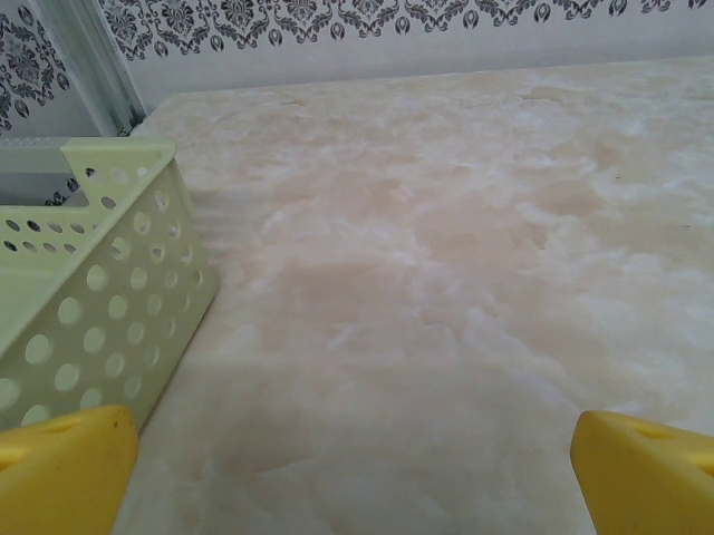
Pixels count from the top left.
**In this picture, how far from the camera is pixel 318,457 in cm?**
Approximately 16.7 centimetres.

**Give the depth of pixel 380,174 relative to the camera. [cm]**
Approximately 30.1 centimetres.

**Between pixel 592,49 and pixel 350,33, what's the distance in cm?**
Approximately 21.8 centimetres.

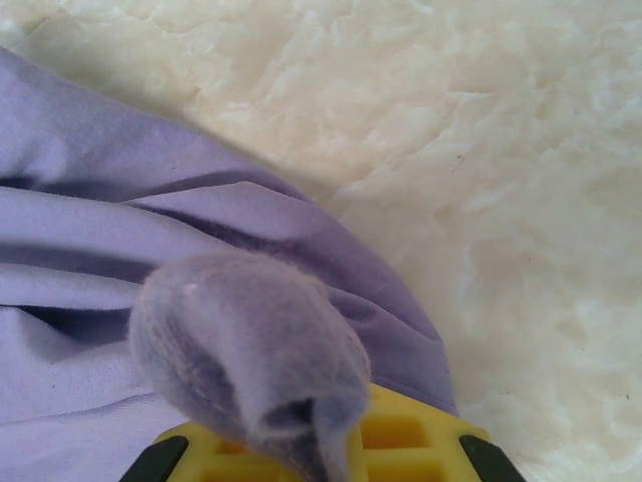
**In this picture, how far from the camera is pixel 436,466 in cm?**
Approximately 5.8 centimetres.

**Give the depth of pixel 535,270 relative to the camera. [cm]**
Approximately 18.9 centimetres.

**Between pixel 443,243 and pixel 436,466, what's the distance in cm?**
Approximately 15.2 centimetres.

